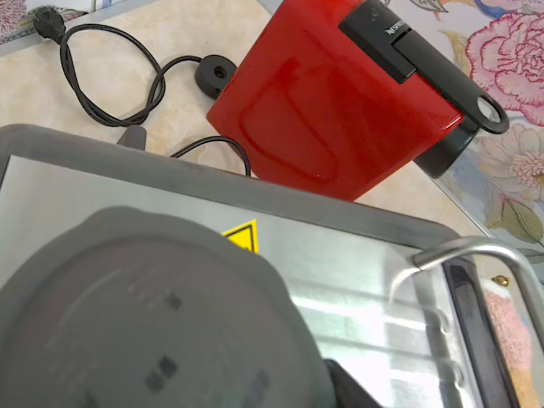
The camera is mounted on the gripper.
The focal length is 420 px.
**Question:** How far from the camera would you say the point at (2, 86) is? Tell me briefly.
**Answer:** The point at (2, 86) sits about 15.5 in away.

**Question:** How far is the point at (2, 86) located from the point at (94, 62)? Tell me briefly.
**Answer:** My estimate is 4.6 in.

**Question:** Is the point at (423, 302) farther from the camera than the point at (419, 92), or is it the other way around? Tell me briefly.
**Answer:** That would be the point at (419, 92).

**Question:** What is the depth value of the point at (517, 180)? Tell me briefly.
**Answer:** 27.9 in.

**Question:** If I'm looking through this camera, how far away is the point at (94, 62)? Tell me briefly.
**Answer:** About 18.5 in.

